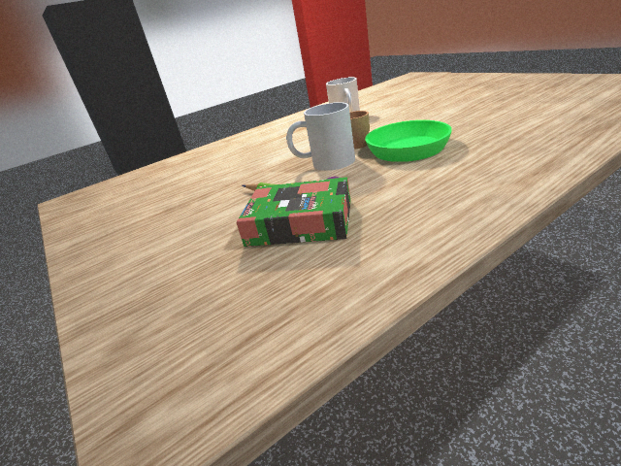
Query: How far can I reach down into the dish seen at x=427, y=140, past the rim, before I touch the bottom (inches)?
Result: 1.0
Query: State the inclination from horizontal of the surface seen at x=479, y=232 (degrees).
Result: 0
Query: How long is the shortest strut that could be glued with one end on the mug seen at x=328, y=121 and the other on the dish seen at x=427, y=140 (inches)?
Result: 0.9
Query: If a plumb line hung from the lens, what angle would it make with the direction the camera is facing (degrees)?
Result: 60
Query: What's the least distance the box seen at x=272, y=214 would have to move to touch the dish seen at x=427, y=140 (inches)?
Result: 5.1
